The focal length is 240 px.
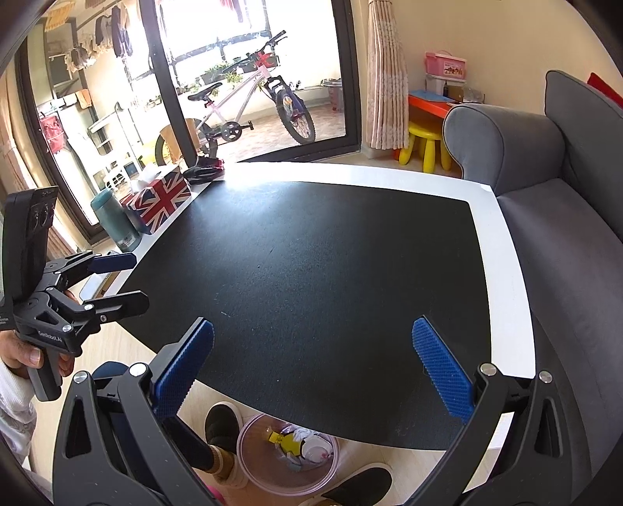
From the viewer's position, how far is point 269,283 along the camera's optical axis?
347mm

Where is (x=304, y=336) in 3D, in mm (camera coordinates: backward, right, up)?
(-283, -8, -103)

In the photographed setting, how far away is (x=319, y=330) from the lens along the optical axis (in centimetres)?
28.7

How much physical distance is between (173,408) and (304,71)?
6.096 ft

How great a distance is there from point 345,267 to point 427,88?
148.0cm

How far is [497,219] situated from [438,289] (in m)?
0.242

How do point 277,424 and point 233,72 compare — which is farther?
point 233,72

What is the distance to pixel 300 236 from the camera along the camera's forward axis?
0.407m

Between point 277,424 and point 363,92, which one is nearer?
point 277,424

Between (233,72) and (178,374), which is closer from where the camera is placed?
(178,374)

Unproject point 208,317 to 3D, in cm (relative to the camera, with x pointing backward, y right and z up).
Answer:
(-31.8, -14.9, -9.5)

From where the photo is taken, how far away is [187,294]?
352 millimetres

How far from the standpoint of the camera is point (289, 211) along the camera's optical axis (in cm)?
46.2

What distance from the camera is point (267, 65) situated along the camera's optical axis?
1270 mm

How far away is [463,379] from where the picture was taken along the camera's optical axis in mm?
63

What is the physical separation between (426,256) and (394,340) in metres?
0.148

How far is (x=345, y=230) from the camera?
0.403 meters

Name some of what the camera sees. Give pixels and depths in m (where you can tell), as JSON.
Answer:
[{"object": "teal flask", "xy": [115, 222], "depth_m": 0.402}, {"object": "pink bin", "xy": [249, 463]}, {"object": "trash", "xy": [300, 444], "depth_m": 0.486}, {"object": "bicycle", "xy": [286, 106], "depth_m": 1.485}, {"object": "Union Jack tissue box", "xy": [160, 200], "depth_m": 0.489}]
